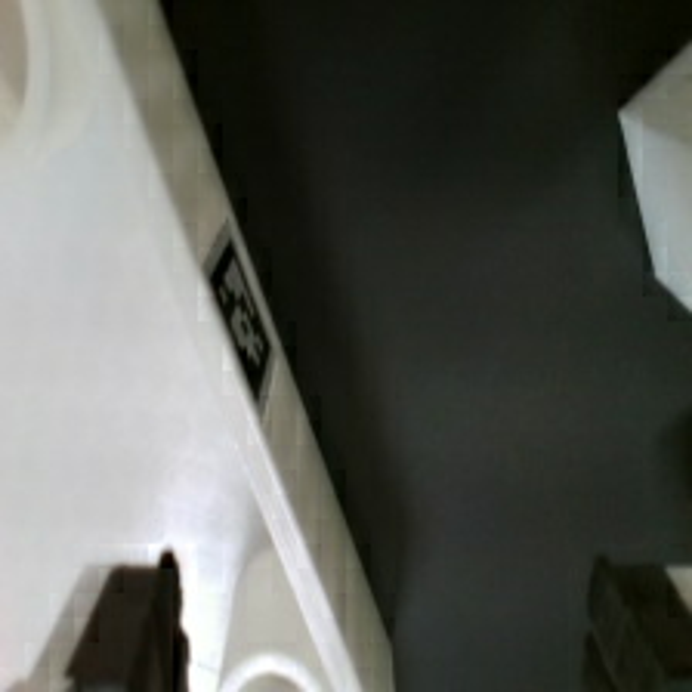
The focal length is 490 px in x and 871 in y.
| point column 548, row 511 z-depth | 15.3 centimeters |
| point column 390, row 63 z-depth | 12.5 centimeters |
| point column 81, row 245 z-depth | 12.8 centimeters |
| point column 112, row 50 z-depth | 9.7 centimeters |
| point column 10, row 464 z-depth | 14.4 centimeters |
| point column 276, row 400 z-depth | 12.9 centimeters |
